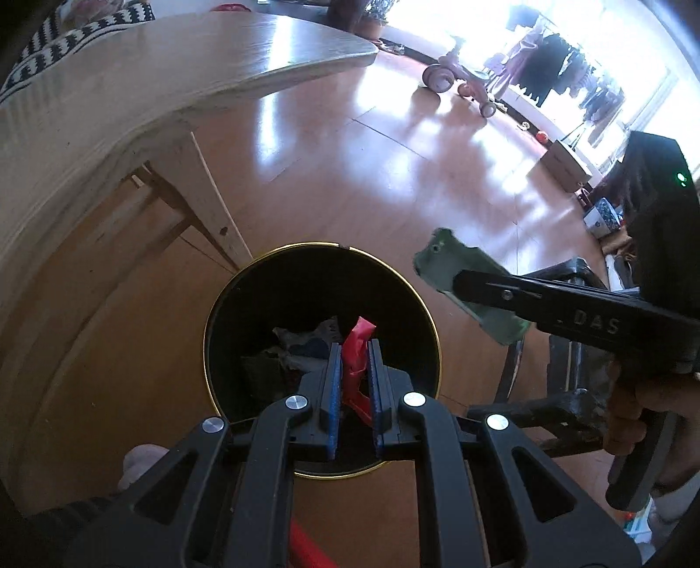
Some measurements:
closer one (the point at [435, 68], the point at [211, 368]) = the point at [211, 368]
distance from camera to the point at [207, 246] = 21 in
the point at [376, 314] camera range = 15 in
the point at [210, 213]-the point at [473, 444] closer to camera = the point at [473, 444]
the point at [228, 102] observed depth = 4 in
the point at [473, 444] distance from the point at [376, 314] = 13 in
